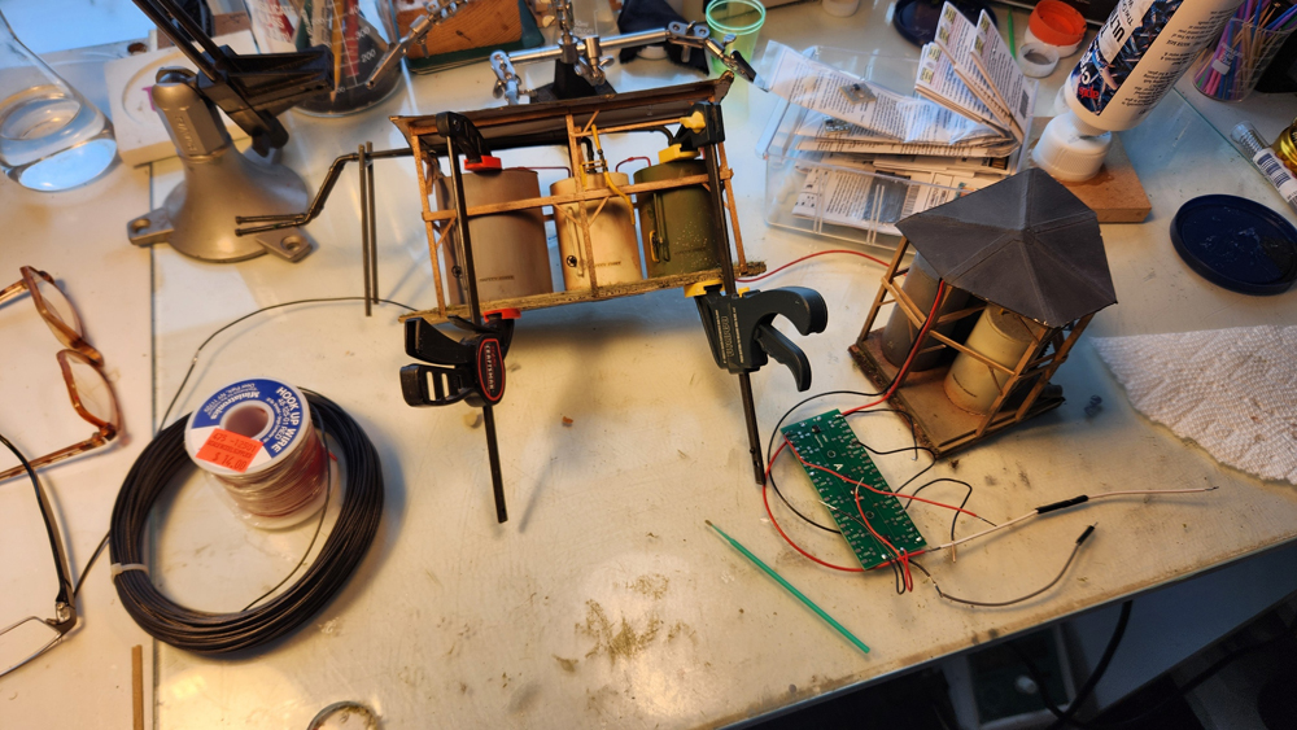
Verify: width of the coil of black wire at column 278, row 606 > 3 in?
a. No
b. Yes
b
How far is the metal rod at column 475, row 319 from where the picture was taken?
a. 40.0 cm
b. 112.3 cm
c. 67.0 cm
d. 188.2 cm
a
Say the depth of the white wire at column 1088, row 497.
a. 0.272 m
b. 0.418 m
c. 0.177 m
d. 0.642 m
b
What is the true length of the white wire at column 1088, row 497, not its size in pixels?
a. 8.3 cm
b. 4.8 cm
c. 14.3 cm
c
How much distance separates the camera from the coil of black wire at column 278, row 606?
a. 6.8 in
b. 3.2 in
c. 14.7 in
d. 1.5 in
c
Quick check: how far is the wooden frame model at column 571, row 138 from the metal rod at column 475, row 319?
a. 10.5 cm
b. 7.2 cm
a
